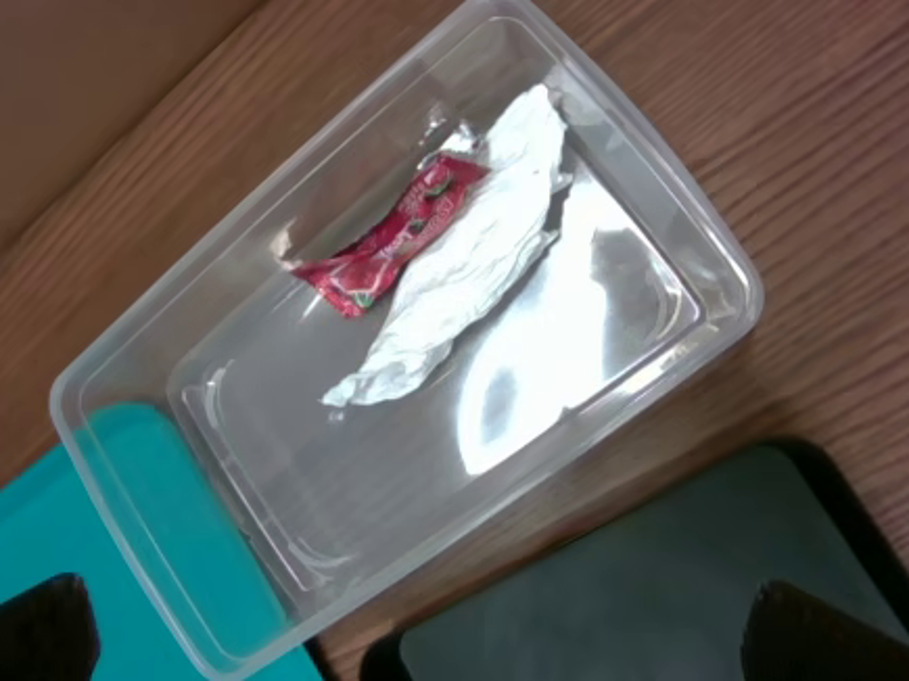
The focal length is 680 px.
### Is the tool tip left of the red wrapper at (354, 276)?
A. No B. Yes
A

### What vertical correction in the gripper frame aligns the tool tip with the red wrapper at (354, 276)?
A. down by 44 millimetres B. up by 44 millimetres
A

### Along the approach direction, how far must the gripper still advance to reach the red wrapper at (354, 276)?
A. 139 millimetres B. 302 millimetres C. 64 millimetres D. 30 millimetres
B

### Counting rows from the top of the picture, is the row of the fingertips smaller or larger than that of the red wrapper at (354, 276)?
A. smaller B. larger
B

